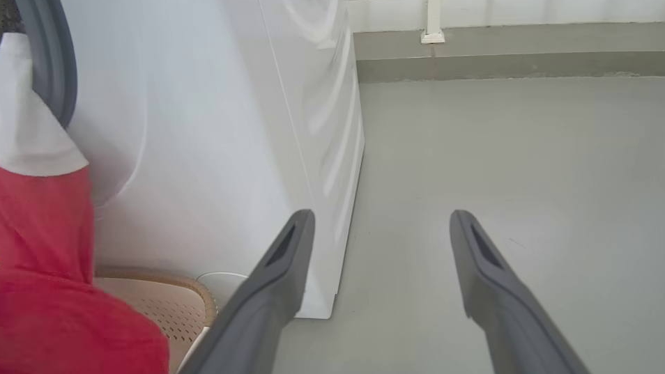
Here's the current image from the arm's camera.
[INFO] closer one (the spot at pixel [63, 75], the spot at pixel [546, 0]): The spot at pixel [63, 75]
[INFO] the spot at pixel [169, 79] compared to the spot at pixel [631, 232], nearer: The spot at pixel [169, 79]
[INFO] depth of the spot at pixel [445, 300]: 48.8 cm
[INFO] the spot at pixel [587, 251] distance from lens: 50.6 cm
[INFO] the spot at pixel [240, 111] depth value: 27.8 cm
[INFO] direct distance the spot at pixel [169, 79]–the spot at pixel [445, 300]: 43.8 cm
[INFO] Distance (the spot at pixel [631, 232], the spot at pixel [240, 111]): 63.1 cm
